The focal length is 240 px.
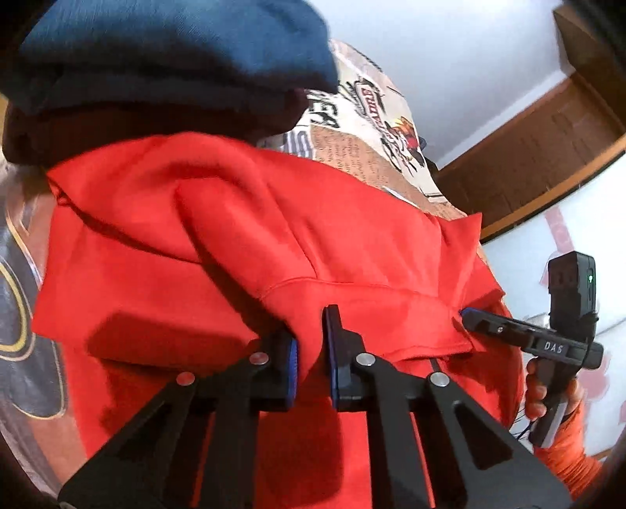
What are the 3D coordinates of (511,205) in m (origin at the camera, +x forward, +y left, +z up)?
(1.361, -1.530, 0.367)

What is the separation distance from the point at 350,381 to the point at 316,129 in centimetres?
25.8

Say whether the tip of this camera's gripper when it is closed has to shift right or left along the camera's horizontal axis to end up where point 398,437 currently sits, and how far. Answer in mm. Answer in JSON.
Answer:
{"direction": "right", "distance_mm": 22}

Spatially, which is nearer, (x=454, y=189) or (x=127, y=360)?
(x=127, y=360)

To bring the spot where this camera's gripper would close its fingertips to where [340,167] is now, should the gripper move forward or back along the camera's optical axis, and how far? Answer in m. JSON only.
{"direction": "forward", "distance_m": 0.109}

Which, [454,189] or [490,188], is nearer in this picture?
[490,188]

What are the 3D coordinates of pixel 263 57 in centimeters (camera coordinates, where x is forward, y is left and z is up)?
(10.4, 2.9, 11.4)

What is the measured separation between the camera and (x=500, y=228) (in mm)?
976

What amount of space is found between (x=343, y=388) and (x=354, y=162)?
0.799ft

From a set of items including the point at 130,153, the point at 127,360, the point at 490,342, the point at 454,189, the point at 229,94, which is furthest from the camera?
the point at 454,189

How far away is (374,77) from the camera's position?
493mm

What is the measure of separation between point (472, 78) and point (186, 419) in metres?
2.023

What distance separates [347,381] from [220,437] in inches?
1.74

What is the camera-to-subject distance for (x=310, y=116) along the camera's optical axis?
257 millimetres

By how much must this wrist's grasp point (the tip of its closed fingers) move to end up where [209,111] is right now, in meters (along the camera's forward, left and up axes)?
(0.004, 0.072, 0.133)

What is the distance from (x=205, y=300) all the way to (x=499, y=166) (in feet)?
7.186

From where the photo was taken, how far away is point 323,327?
0.333 feet

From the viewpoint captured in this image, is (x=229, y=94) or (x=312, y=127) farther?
(x=312, y=127)

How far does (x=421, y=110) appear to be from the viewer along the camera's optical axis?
1420 mm

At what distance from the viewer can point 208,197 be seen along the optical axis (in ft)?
0.366

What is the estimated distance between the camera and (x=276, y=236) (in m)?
0.119

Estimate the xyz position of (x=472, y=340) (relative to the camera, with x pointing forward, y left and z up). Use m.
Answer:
(0.175, -0.146, -0.080)

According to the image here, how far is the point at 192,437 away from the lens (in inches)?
1.88

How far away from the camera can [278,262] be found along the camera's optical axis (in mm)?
111

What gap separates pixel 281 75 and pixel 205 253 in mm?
117

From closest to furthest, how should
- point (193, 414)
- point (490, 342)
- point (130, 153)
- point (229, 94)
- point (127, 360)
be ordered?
point (193, 414)
point (127, 360)
point (130, 153)
point (229, 94)
point (490, 342)

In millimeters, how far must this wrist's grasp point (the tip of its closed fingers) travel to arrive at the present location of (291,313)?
31
